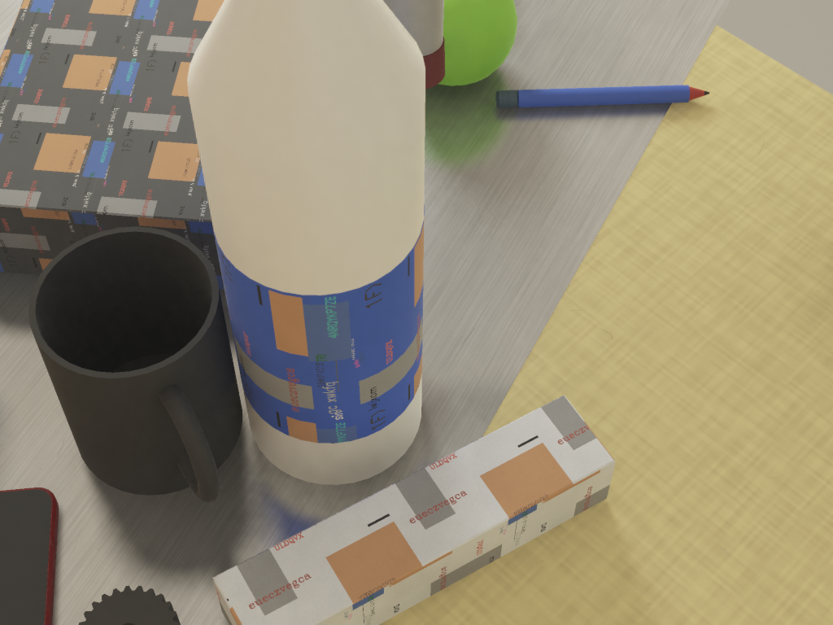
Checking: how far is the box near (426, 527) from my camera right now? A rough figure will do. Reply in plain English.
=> The depth at the box near (426, 527) is 60 centimetres.
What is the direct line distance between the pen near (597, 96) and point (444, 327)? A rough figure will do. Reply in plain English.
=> distance from the pen near (597, 96) to point (444, 327) is roughly 19 centimetres
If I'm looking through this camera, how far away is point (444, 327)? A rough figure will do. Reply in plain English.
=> Point (444, 327) sits 71 centimetres from the camera.
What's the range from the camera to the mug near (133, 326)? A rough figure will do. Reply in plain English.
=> The camera's distance to the mug near (133, 326) comes out to 68 centimetres.
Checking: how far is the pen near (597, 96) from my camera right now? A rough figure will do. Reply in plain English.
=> The depth of the pen near (597, 96) is 80 centimetres.
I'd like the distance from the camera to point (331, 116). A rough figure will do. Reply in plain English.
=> The camera is separated from point (331, 116) by 47 centimetres.
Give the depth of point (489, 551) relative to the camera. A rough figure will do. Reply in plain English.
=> The distance between the lens and point (489, 551) is 62 centimetres.
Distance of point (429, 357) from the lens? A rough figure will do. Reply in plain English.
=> The camera is separated from point (429, 357) by 70 centimetres.
